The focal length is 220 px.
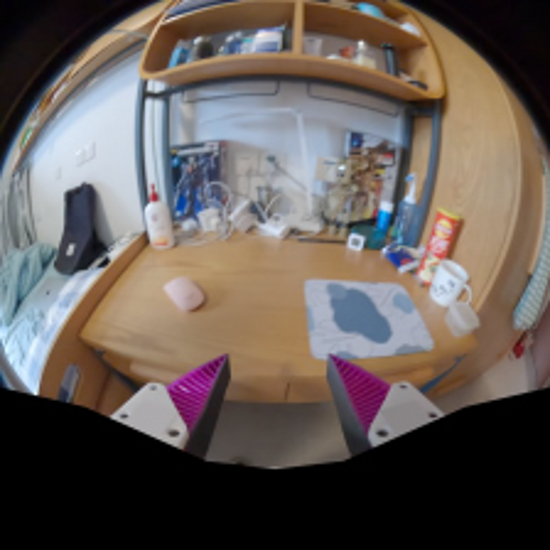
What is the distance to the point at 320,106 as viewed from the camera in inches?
23.03

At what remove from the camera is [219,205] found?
75.6 cm

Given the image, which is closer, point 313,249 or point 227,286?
point 227,286

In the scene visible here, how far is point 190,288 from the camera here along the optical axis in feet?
1.492

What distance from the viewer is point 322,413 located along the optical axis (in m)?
0.943

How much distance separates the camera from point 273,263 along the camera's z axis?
579 millimetres

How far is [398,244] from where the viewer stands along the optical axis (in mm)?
686

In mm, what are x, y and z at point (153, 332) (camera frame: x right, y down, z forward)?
(-243, 116, 367)

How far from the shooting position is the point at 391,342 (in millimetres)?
360

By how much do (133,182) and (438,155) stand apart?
4.244ft

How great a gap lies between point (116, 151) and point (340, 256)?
1.145 m

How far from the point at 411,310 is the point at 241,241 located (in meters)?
0.536

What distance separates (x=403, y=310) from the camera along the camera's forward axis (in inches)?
17.01

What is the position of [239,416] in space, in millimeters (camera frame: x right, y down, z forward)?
(-187, 739, 930)

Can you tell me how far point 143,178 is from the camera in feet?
2.042

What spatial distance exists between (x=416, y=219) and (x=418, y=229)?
0.120 feet

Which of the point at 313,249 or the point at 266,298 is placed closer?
the point at 266,298

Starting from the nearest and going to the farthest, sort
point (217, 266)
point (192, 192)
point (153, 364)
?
point (153, 364)
point (217, 266)
point (192, 192)

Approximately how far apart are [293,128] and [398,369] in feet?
2.581

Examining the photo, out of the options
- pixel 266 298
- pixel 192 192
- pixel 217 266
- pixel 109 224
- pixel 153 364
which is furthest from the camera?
pixel 109 224

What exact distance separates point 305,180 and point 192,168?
43.2cm

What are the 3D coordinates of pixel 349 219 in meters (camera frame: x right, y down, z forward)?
(0.285, -0.209, 0.772)
